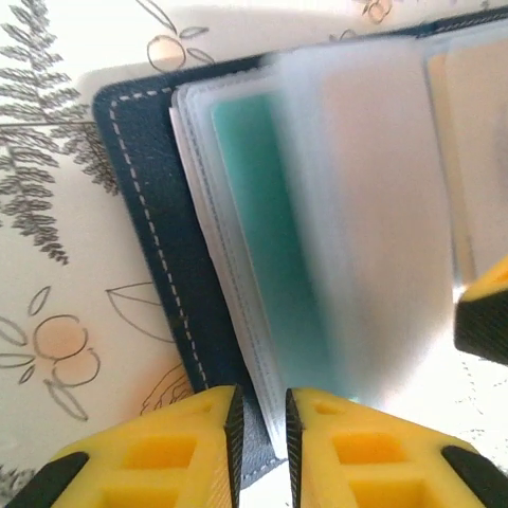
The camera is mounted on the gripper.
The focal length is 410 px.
- Compared with the card holder at pixel (142, 223), is the tan card at pixel (502, 159) on the right or the left in the picture?
- right
- To reach the teal card at pixel (254, 211), does the gripper need to move down or up in the image?
- up
- Measured against the teal card at pixel (254, 211), does the card holder at pixel (142, 223) sit left or right in the frame?
- left
- To be at the card holder at pixel (142, 223), must the tan card at pixel (502, 159) go farther from the camera or closer to it?
- closer
- Is advancing the gripper 4cm too little to take its fingertips up to the teal card at pixel (254, 211)? Write 1 for yes and 0 for no.
- 0
